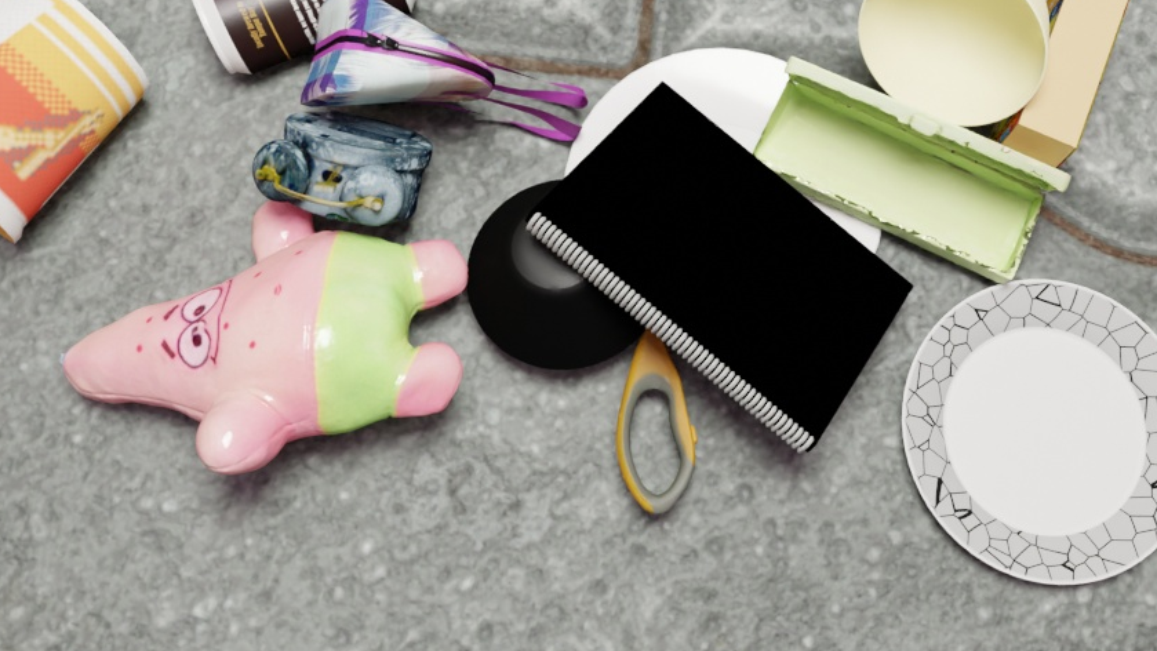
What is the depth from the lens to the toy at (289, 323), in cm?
74.1
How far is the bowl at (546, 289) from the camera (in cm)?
76.1
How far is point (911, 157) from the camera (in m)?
0.76
